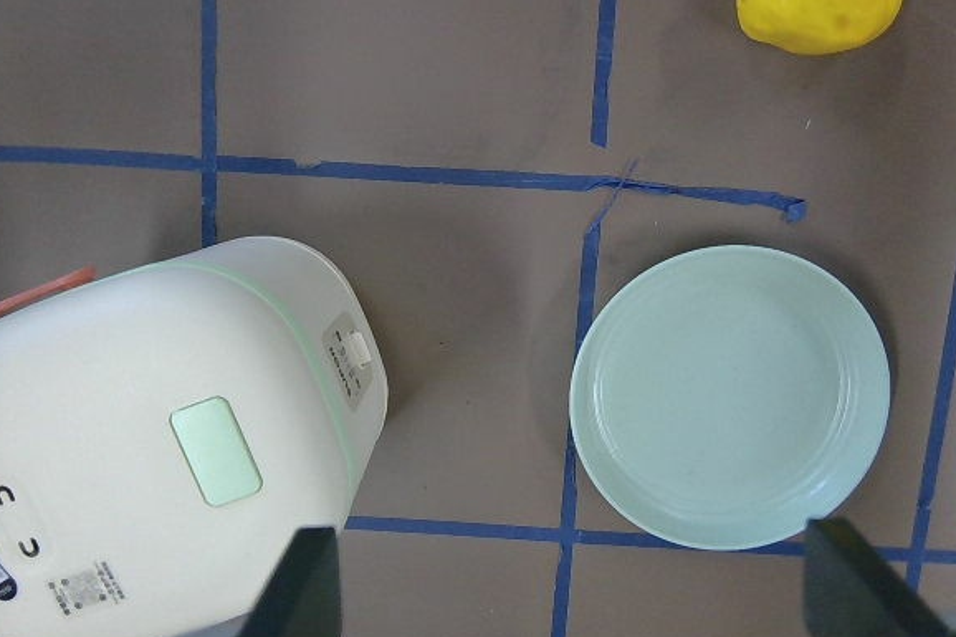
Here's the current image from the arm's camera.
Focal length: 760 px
> How wide does the button measure?
[a] 27 millimeters
[b] 13 millimeters
[c] 56 millimeters
[d] 116 millimeters
[a] 27 millimeters
> What's the end-to-end length of the button?
[a] 45 millimeters
[b] 31 millimeters
[a] 45 millimeters
> How far off is the button from whoever took this picture?
[a] 170 millimeters
[b] 90 millimeters
[c] 604 millimeters
[d] 321 millimeters
[d] 321 millimeters
